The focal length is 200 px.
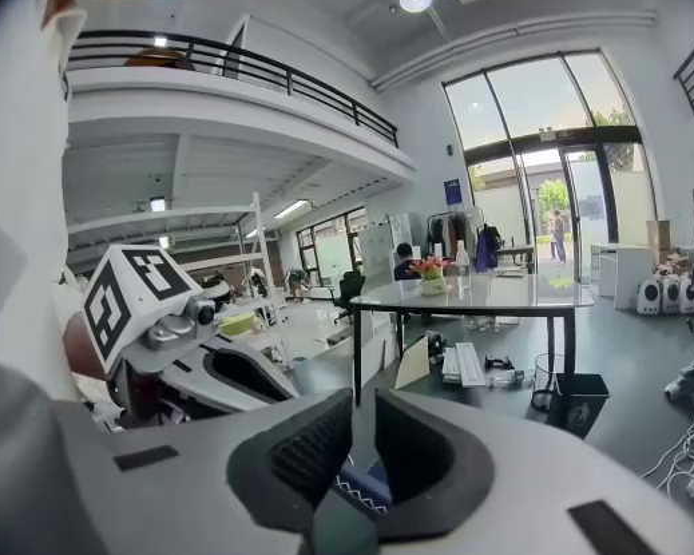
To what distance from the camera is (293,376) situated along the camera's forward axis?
1.768 meters

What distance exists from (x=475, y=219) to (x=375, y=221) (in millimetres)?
2395

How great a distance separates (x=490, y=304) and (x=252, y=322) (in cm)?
237.6

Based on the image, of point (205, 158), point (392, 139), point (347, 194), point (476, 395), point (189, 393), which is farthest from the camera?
point (347, 194)

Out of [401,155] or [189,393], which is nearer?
[189,393]

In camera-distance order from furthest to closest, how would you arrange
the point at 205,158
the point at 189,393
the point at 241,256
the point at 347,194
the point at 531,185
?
the point at 347,194
the point at 531,185
the point at 205,158
the point at 241,256
the point at 189,393

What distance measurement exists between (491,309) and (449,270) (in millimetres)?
2477

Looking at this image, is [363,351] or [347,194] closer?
[363,351]

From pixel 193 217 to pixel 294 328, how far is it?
305.2 cm

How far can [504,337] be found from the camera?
65.45 inches

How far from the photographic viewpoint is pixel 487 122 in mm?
2843

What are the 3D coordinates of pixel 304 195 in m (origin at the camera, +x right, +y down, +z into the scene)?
(-1.036, -1.963, 4.656)

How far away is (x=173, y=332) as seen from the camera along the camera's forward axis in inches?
5.01

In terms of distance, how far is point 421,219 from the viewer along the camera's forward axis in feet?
13.203

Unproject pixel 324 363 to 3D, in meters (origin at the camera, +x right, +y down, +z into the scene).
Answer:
(-0.242, 0.883, 1.971)

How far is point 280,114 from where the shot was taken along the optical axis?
1.837 metres

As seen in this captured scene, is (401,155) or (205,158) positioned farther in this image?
(401,155)

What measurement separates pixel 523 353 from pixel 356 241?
4694 millimetres

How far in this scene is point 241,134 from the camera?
5.637 feet

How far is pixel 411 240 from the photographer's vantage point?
3.870 m

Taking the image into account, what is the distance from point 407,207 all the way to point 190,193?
4.288m

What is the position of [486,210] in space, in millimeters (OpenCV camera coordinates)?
(2664, -1330, 3312)

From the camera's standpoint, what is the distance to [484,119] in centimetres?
286.0
